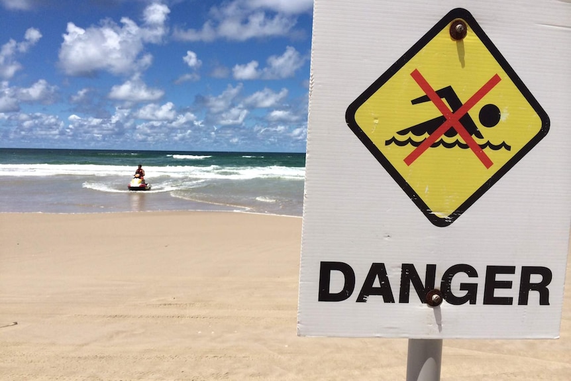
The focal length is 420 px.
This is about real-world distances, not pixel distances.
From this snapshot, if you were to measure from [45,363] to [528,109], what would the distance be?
3514mm

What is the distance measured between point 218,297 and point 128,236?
4.18 metres

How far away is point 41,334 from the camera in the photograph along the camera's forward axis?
359cm

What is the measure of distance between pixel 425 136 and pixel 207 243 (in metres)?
6.49

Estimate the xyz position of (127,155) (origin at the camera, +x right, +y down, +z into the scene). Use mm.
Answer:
(-24616, -5470, 65000)

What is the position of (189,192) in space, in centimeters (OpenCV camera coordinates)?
(-403, 8, 1742)

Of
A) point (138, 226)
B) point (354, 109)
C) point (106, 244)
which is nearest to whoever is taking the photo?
point (354, 109)

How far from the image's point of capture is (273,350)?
11.1ft

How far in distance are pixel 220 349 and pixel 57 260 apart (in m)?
3.89

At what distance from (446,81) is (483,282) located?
0.61 meters

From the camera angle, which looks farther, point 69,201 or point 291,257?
point 69,201

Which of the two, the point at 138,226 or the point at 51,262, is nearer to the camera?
the point at 51,262

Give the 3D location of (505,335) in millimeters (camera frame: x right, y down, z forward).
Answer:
(675, 446, 1282)

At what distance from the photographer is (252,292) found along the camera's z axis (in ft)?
15.4

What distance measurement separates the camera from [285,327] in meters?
3.80

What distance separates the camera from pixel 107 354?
327 centimetres

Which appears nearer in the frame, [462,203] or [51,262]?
[462,203]

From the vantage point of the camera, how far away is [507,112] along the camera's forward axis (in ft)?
4.00

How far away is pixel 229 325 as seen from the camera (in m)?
3.85

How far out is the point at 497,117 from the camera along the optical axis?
1.22m

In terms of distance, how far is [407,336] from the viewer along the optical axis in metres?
1.25

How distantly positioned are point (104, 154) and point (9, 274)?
66915 mm

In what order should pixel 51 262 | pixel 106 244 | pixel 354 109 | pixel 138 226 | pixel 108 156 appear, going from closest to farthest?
pixel 354 109, pixel 51 262, pixel 106 244, pixel 138 226, pixel 108 156
